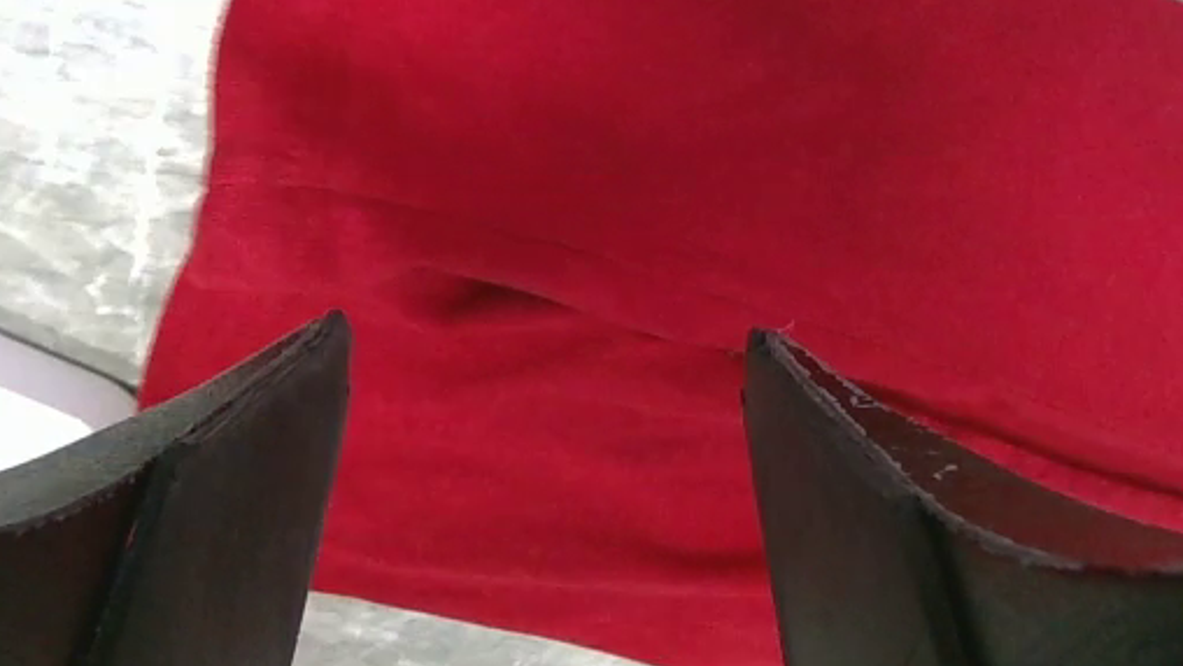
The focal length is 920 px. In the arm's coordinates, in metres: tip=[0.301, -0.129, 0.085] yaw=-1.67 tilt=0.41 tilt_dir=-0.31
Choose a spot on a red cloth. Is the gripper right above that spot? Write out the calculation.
Red cloth: at (601, 84)
Spot straight below the gripper: (532, 173)
Error right in the image ≈ 0.016 m
Error up in the image ≈ 0.021 m
Image right, in the arm's axes = (cos(yaw), sin(yaw)) = (cos(-1.67), sin(-1.67)) = (-0.099, -0.995)
Image up, in the arm's axes = (-sin(yaw), cos(yaw)) = (0.995, -0.099)
Move = error right * image right + error up * image up = 0.016 * (-0.099, -0.995) + 0.021 * (0.995, -0.099) = (0.019, -0.018) m
New position = tip + move = (0.301, -0.129) + (0.019, -0.018) = (0.320, -0.147) m
Distance to move = sqrt(0.019^2 + (-0.018)^2) = 0.026 m
Lined up (within 0.02 m)? 0.026 >= 0.02, so no
